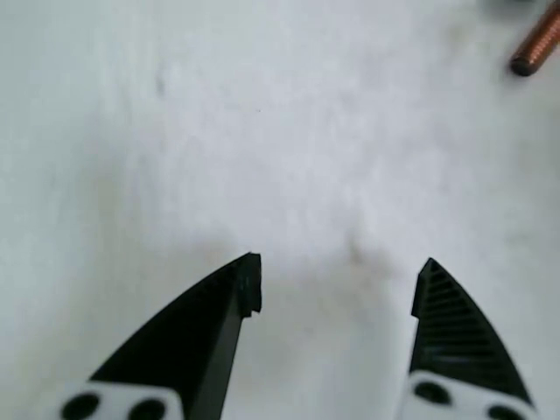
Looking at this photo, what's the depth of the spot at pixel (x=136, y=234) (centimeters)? 16.4
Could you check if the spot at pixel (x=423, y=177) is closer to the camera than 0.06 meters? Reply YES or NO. NO.
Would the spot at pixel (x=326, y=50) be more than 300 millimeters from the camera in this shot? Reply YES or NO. NO.
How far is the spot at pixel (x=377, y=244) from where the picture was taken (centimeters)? 14.3
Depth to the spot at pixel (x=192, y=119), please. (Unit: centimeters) 17.0
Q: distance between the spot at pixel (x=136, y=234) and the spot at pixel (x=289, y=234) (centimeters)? 6.4
